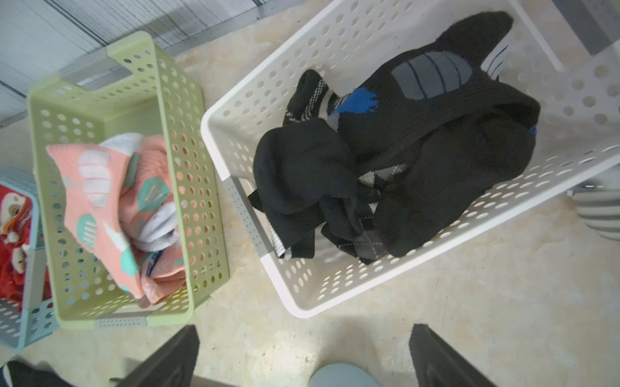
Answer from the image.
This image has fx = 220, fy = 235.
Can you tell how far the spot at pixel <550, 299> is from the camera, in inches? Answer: about 8.6 in
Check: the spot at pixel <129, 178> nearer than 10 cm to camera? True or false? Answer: false
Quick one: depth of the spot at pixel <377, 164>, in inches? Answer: about 7.4 in
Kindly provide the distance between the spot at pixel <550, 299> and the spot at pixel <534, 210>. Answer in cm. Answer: about 8.4 cm
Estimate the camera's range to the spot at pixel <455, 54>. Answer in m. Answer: about 0.189 m
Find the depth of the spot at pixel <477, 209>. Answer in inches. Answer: about 7.5 in
